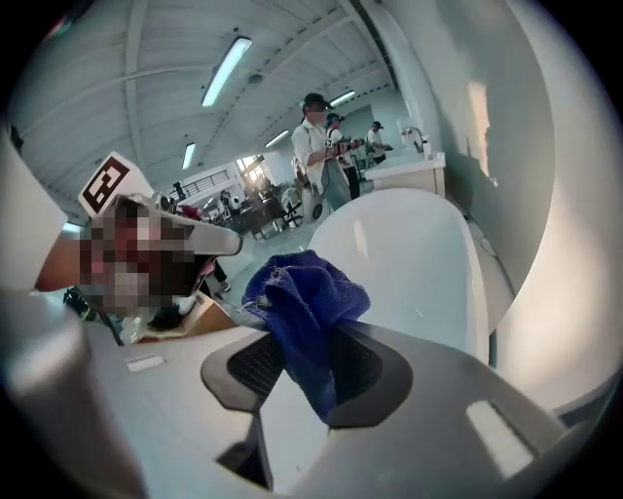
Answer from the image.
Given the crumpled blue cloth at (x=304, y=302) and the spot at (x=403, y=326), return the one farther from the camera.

The spot at (x=403, y=326).

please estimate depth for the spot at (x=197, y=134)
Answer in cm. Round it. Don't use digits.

Two hundred nine centimetres.

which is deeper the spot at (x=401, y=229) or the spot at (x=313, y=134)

The spot at (x=313, y=134).

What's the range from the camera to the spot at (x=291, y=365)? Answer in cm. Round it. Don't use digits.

Nine centimetres.

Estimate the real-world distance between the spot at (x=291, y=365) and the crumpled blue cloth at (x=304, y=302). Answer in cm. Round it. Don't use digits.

Five centimetres.

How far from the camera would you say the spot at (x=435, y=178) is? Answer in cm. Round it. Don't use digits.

Sixty-nine centimetres.

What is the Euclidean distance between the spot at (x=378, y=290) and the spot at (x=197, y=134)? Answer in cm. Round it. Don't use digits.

Three hundred ninety-eight centimetres.

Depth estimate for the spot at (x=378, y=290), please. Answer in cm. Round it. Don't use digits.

Eighty-four centimetres.

